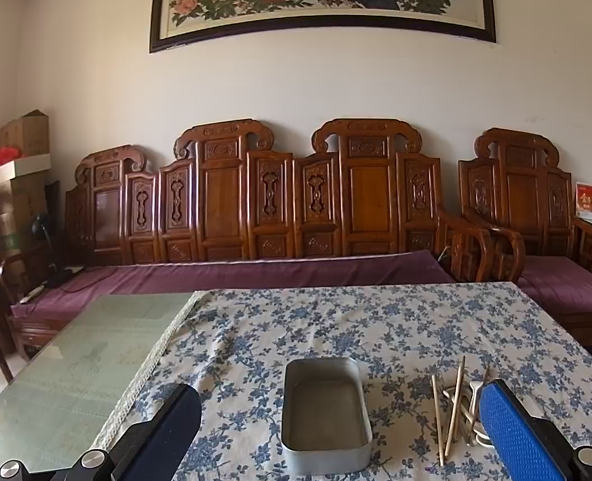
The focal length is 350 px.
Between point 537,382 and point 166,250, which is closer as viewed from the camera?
point 537,382

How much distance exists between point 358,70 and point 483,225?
954 mm

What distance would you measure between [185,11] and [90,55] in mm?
669

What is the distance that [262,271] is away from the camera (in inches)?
57.92

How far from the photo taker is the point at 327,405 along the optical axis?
1.707ft

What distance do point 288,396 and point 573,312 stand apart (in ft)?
3.644

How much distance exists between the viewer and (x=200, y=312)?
889 mm

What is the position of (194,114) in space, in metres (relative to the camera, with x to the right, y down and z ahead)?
(-0.539, -0.666, 1.672)

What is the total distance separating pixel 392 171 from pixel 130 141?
1413mm

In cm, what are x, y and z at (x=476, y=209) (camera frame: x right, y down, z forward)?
(87.8, -17.4, 153.2)

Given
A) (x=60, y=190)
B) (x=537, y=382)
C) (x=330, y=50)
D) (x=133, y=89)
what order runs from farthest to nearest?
1. (x=60, y=190)
2. (x=133, y=89)
3. (x=330, y=50)
4. (x=537, y=382)

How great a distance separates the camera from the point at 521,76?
1413mm

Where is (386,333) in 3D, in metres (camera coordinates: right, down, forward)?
(0.199, 0.205, 0.724)

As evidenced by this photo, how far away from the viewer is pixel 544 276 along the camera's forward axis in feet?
3.810

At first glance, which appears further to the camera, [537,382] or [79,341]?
[79,341]

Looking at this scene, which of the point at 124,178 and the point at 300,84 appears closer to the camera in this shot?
the point at 300,84

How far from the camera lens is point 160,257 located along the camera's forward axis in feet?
5.643

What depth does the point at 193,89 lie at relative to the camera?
1640 millimetres

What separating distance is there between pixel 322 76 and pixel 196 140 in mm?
693

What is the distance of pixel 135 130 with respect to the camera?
5.634 ft

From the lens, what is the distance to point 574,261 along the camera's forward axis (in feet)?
4.531

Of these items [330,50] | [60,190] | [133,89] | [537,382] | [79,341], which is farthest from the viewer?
[60,190]

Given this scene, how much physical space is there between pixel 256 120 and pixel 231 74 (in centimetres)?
29.9
